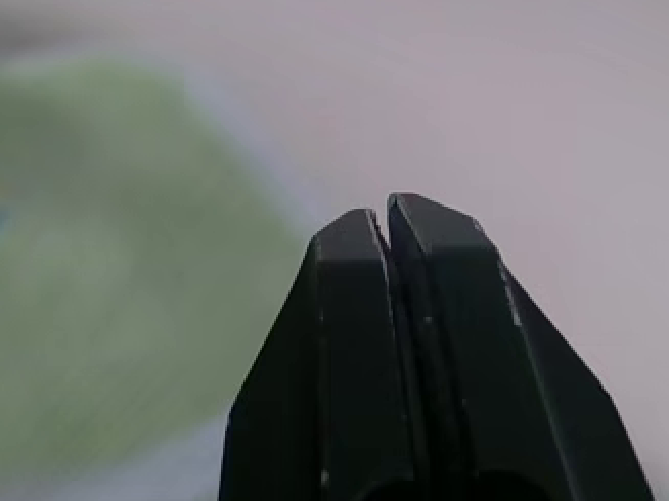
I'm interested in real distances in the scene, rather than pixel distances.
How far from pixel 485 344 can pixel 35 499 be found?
0.387ft

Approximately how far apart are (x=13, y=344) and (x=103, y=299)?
0.078ft

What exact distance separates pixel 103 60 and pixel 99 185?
9.0 cm

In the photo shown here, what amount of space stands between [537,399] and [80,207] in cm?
18.8

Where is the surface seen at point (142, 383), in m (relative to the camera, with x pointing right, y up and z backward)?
(-0.042, -0.029, -0.179)

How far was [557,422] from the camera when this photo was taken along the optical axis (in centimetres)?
6.5

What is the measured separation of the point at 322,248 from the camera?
0.08m

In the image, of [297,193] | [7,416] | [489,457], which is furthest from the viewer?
[297,193]

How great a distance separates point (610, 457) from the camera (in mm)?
64

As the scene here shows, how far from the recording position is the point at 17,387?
176 mm

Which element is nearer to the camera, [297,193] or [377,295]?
[377,295]

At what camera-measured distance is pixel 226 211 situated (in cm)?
23.5

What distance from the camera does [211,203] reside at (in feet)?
0.78

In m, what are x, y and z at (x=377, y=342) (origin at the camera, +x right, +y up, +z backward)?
(0.004, -0.008, -0.069)

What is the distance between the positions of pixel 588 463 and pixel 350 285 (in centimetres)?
2.5

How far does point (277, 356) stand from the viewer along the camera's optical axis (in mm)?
72

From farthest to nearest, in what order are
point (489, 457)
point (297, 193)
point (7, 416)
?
point (297, 193) → point (7, 416) → point (489, 457)

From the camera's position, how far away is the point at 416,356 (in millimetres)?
71

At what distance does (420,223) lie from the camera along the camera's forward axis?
3.32 inches

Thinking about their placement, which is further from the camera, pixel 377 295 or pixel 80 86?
pixel 80 86

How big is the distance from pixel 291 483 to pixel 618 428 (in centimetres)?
2.7

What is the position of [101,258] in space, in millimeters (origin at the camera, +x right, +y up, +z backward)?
(-61, -2, -212)
